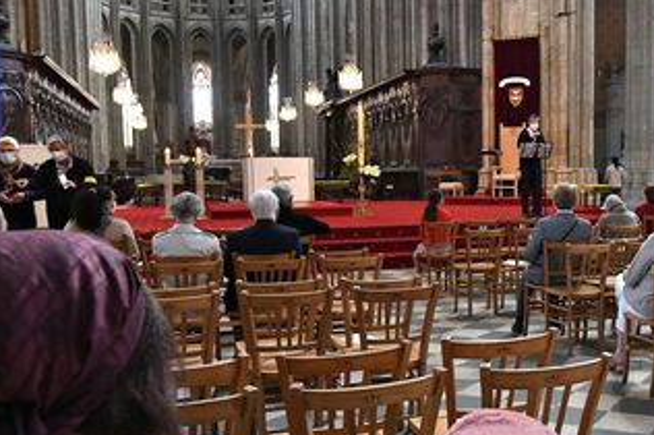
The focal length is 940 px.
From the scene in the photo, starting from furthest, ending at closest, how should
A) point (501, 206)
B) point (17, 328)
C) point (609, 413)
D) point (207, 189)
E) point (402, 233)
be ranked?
1. point (207, 189)
2. point (501, 206)
3. point (402, 233)
4. point (609, 413)
5. point (17, 328)

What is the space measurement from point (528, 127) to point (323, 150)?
84.8 ft

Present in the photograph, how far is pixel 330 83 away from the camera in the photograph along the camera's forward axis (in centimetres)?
3347

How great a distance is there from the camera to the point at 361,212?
1577 centimetres

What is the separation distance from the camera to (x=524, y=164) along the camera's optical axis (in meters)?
14.1

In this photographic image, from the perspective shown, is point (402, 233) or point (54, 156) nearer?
point (54, 156)

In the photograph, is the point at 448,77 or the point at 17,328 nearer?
the point at 17,328

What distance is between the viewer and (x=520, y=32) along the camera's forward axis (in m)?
20.5

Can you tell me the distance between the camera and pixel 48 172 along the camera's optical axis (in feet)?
30.5

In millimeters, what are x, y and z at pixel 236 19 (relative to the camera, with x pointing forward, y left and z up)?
(48323, 4389, 9820)

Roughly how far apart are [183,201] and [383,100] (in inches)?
748

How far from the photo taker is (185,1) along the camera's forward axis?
4745 cm

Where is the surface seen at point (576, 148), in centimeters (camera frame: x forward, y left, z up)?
(1977, -534, 150)

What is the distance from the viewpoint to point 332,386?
165 inches

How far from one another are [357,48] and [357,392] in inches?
1295

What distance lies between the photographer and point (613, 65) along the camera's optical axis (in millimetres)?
31547

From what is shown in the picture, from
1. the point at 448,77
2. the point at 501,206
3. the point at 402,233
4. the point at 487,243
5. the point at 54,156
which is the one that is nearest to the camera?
the point at 54,156

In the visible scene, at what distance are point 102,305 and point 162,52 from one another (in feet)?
158

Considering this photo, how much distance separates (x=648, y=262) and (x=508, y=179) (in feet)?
44.4

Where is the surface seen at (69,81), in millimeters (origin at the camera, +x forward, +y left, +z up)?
(23342, 6043, 3182)

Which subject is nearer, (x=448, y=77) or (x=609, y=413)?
(x=609, y=413)

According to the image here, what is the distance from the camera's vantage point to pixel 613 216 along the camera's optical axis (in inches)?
383

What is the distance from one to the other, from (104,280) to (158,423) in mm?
216
